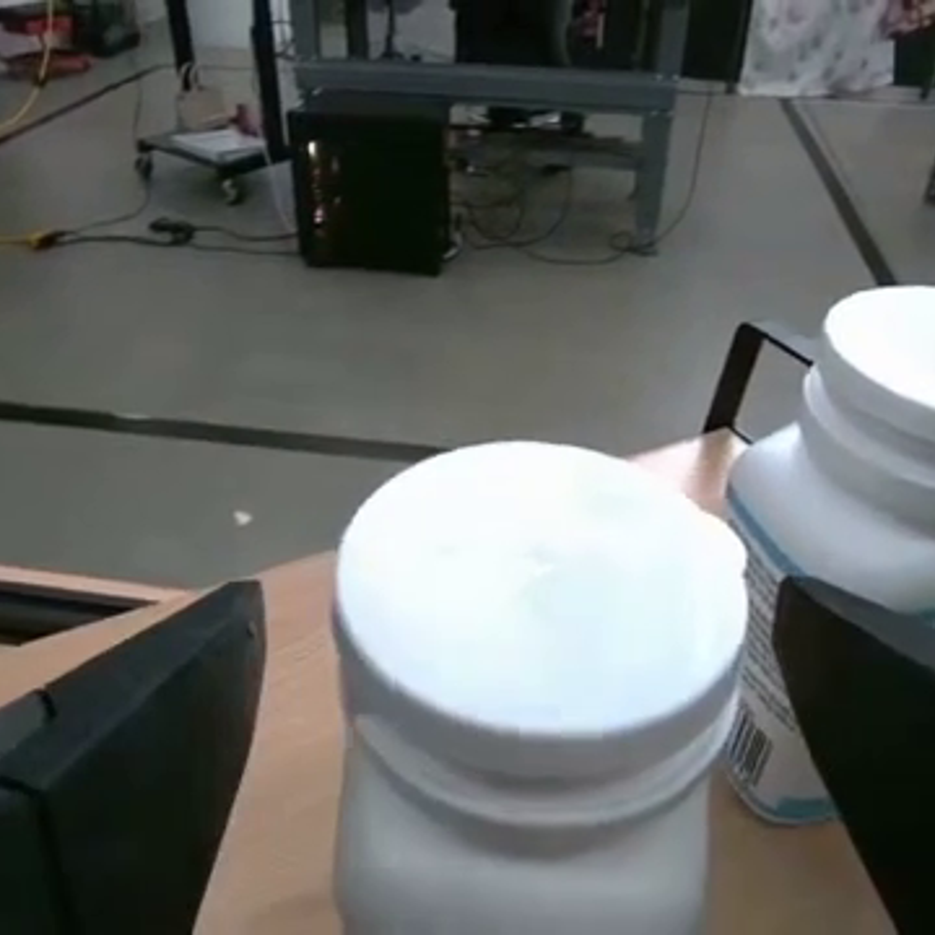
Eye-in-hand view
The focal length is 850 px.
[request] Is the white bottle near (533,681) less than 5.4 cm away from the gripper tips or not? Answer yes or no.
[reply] yes
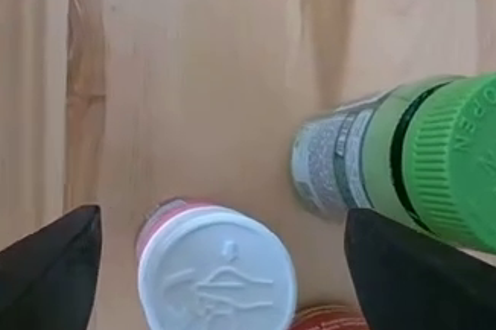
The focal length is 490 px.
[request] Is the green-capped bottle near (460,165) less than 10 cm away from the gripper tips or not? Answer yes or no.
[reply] yes
